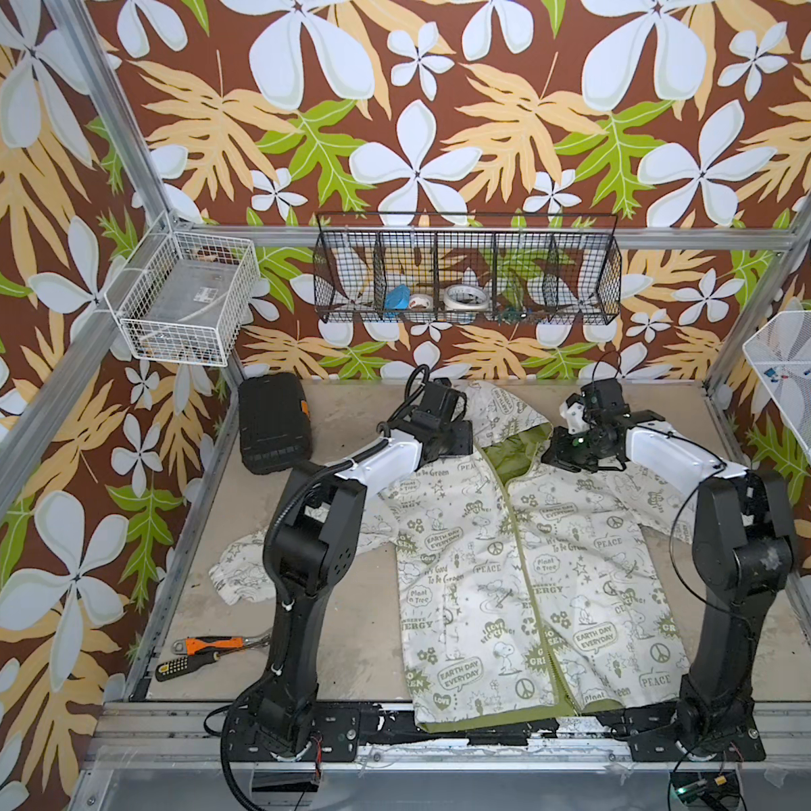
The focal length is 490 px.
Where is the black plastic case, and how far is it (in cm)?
(273, 409), 110.6 cm
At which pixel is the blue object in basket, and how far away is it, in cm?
(398, 298), 94.0 cm
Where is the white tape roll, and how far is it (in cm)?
(457, 297), 100.7 cm
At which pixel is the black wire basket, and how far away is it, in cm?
(501, 268), 99.5 cm
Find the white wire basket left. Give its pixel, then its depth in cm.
(184, 295), 87.3 cm
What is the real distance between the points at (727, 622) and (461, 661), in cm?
42.0
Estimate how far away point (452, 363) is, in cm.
124.4
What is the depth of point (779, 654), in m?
0.836
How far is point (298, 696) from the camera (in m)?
0.643
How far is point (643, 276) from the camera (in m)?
1.041
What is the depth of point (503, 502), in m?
0.996
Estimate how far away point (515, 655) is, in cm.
83.0
